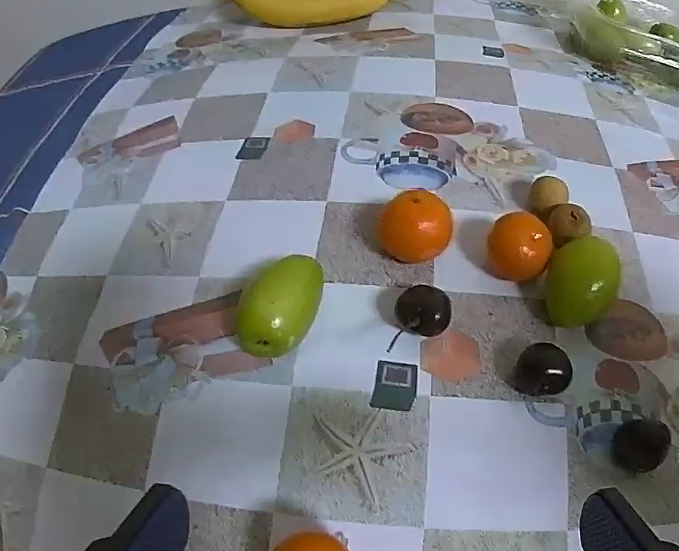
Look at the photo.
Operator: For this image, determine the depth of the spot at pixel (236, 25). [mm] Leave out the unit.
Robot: 478
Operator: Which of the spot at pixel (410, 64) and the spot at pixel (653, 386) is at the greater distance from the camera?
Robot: spot at pixel (410, 64)
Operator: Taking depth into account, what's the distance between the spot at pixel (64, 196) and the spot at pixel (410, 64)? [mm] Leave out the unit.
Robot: 308
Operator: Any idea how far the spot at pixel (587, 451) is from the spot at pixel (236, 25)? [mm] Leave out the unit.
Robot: 524
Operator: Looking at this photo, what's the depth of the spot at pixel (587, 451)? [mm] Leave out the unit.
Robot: 191
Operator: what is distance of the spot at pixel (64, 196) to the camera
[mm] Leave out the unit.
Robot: 333
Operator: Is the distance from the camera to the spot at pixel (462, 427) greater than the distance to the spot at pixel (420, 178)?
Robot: No
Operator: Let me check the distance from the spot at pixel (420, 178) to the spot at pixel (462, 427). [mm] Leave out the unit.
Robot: 166
